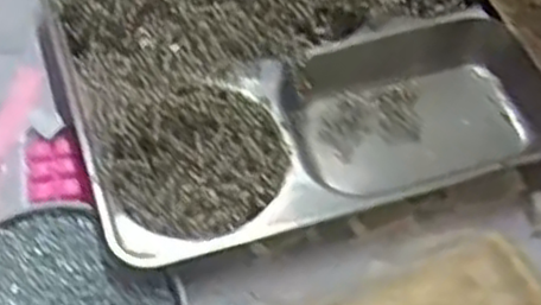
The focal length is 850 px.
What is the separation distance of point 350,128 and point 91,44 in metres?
0.161

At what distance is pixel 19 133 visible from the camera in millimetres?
502

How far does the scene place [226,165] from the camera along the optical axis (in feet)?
1.516

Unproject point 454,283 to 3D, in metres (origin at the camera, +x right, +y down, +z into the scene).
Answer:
(0.097, 0.069, 0.452)

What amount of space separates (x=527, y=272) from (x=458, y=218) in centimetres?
6.0

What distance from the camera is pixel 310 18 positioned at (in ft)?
1.668

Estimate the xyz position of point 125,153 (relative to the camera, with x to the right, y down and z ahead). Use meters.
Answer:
(-0.079, 0.001, 0.459)

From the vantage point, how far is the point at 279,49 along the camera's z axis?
1.631 feet

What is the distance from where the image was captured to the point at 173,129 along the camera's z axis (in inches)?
18.16

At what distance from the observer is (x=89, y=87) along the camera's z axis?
47.1 centimetres

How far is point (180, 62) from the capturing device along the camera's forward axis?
1.551 ft

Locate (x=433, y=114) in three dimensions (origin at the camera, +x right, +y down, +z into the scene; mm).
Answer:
(99, -23, 530)

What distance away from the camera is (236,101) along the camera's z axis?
0.479m

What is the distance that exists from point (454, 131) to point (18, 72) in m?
0.273

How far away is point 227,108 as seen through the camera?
0.475 metres
